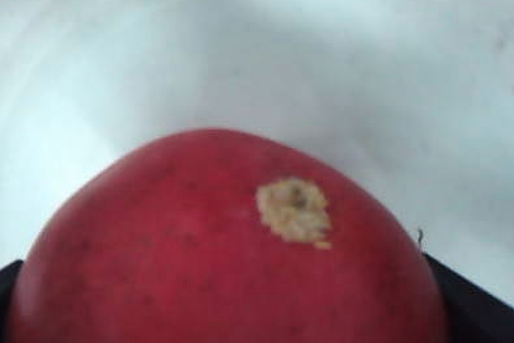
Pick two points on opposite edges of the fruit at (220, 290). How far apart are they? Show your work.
Actual size ≈ 6.3 cm
Edge pixels: (15, 290), (437, 290)
Size in pixels = 437 − 15 = 422 px
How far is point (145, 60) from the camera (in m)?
0.143
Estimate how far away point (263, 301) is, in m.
0.076
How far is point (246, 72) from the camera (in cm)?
14.0
